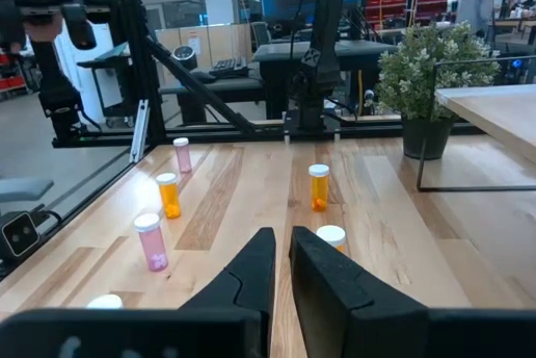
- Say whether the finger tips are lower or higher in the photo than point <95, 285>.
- In the photo, the finger tips appear higher than point <95, 285>.
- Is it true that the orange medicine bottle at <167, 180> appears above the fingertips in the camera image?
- Yep.
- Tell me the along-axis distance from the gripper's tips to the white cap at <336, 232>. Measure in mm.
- That'd be 183 mm.
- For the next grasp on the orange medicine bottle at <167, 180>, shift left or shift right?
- I'd say left.
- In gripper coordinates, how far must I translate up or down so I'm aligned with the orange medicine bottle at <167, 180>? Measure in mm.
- It's 104 mm down in the gripper's frame.
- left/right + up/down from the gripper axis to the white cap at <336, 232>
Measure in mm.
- The gripper should go 67 mm right and 97 mm down.
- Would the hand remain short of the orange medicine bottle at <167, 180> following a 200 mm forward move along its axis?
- Yep.
